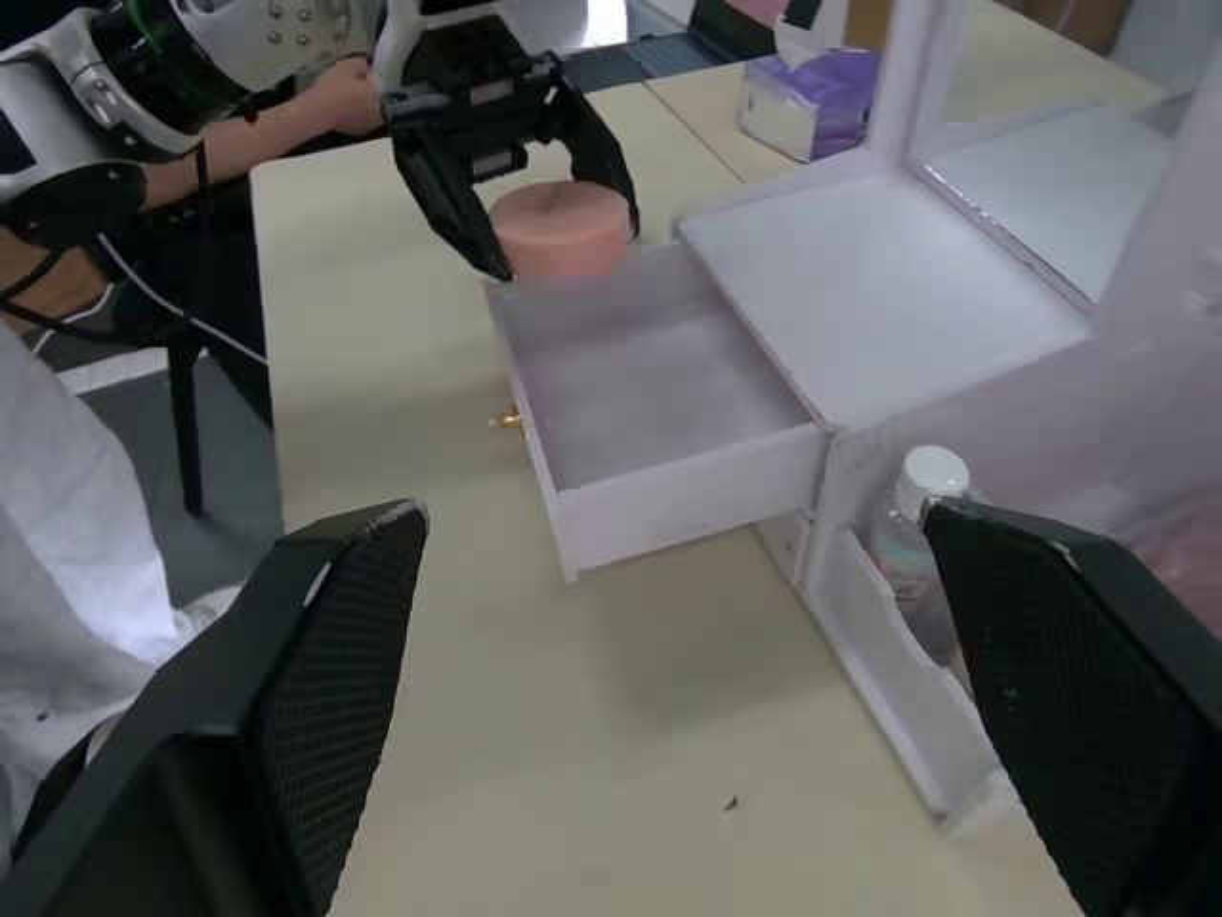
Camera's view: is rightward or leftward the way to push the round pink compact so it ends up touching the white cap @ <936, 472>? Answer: rightward
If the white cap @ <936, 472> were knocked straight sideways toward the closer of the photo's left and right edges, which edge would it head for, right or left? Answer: right
